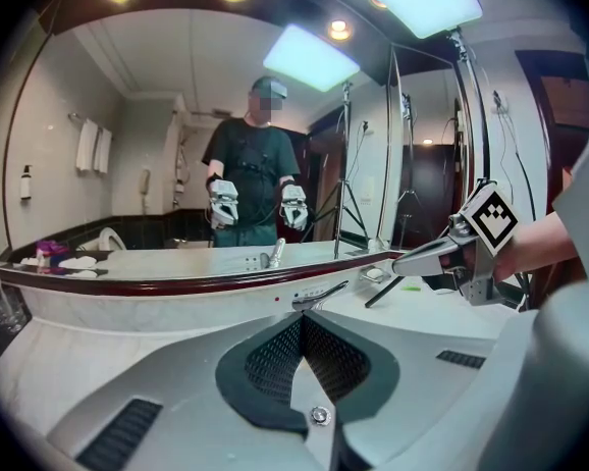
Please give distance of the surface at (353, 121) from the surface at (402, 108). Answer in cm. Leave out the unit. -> 47.0
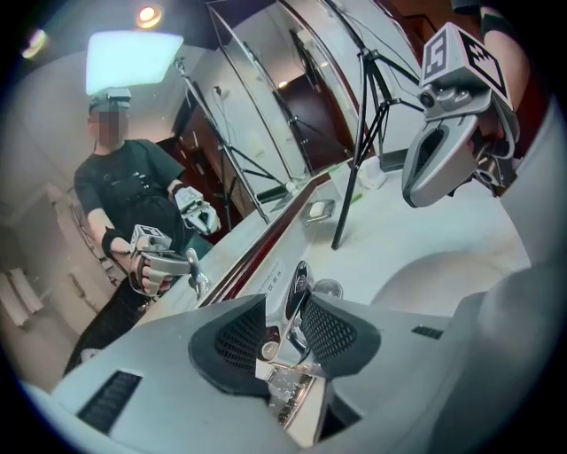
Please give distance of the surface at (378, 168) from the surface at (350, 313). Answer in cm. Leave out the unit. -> 63.6
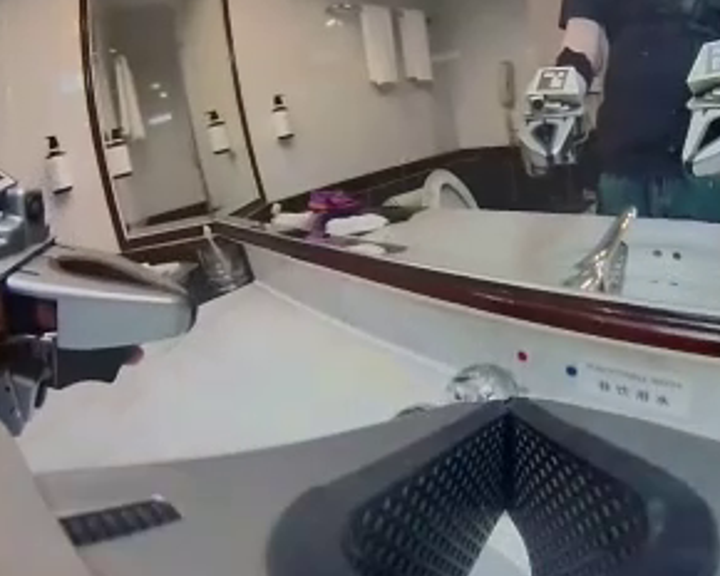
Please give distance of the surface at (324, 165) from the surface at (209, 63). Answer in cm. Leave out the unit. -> 61.2
